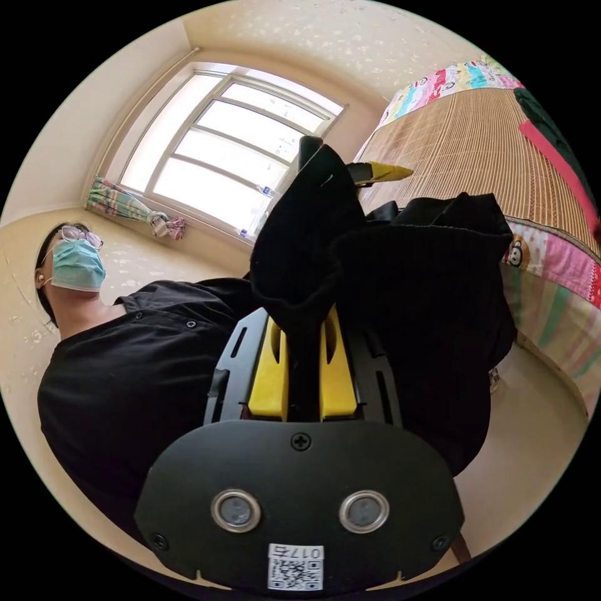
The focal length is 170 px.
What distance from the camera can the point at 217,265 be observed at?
142.7 cm

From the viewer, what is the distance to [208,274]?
3.950 feet

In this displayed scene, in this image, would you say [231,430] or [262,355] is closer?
[231,430]

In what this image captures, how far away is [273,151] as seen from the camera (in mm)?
1233

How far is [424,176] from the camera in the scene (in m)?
0.321

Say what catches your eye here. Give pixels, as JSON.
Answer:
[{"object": "black long pants", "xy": [438, 300]}, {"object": "window", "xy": [231, 150]}]

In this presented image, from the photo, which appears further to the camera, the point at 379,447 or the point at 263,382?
the point at 263,382

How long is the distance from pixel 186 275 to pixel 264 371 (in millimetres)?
1210

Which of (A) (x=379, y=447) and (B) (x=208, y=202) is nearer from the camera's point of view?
(A) (x=379, y=447)

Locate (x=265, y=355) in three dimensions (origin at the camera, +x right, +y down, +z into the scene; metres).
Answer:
(-0.016, 0.022, 0.080)

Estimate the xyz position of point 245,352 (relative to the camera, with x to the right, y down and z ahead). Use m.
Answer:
(-0.026, 0.021, 0.080)

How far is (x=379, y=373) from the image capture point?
0.234 ft

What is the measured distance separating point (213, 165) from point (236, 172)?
24.9cm

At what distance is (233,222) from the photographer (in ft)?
4.742

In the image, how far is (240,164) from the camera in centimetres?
123.7

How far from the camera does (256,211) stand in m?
1.435

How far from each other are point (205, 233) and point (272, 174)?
0.801 metres

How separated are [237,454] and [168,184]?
6.958ft
